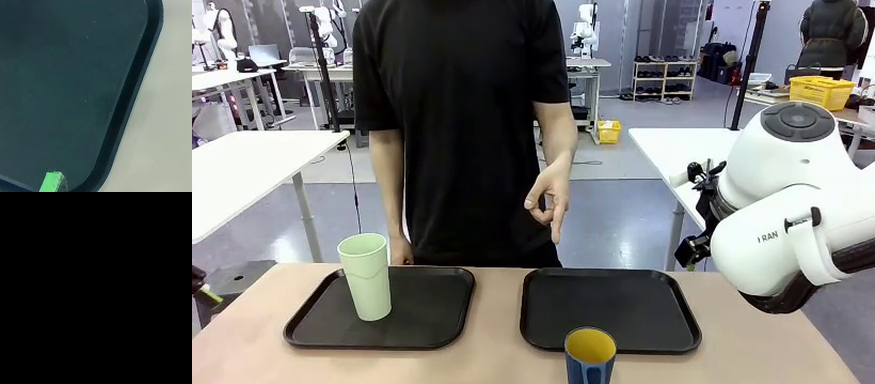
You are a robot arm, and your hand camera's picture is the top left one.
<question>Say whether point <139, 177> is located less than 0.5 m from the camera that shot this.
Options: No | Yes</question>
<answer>Yes</answer>
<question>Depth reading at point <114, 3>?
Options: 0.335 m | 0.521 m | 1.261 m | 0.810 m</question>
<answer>0.335 m</answer>
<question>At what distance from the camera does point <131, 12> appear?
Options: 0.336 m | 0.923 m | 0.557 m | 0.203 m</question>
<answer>0.336 m</answer>
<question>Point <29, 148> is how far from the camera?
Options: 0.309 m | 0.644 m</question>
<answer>0.309 m</answer>
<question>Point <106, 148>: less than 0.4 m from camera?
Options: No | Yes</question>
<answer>Yes</answer>
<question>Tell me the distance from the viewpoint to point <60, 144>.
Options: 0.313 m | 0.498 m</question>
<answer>0.313 m</answer>
